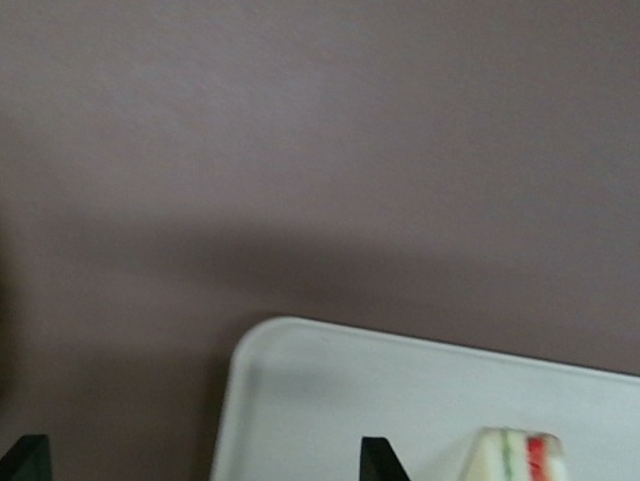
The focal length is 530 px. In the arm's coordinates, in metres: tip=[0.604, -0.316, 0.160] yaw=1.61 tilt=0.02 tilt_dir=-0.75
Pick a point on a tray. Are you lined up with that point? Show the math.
Tray: pixel (315, 386)
Spot straight below the gripper: (231, 315)
Offset right in the picture: about 0.052 m
Offset up in the picture: about -0.046 m
Picture right, in the arm's axes = (cos(yaw), sin(yaw)) = (cos(1.61), sin(1.61)) = (-0.039, 0.999)
Picture up, in the arm's axes = (-sin(yaw), cos(yaw)) = (-0.999, -0.039)
Move = offset right * picture right + offset up * picture up = 0.052 * (-0.039, 0.999) + (-0.046) * (-0.999, -0.039) = (0.044, 0.054) m
New position = tip + move = (0.604, -0.316) + (0.044, 0.054) = (0.648, -0.262) m
Length of the move = sqrt(0.044^2 + 0.054^2) = 0.070 m
Lined up (within 0.02 m)? 0.070 >= 0.02, so no
